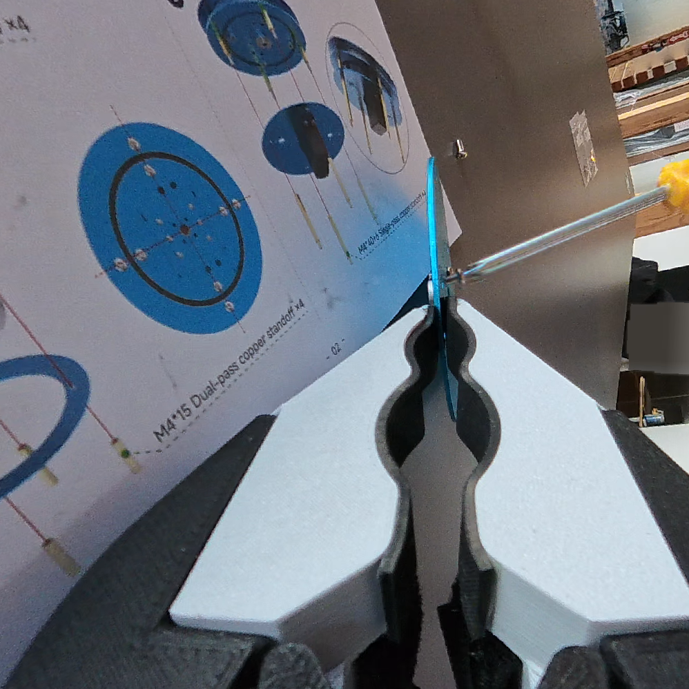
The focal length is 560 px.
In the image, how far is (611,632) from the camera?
0.057m

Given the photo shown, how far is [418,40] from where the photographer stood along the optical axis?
22.5cm

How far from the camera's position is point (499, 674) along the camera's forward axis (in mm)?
162

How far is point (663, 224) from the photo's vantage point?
97.77 inches

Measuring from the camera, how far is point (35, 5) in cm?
10.1

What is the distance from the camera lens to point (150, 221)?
0.110 metres

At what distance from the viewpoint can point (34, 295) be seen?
92 mm

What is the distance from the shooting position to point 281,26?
152mm

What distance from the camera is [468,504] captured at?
0.076 meters
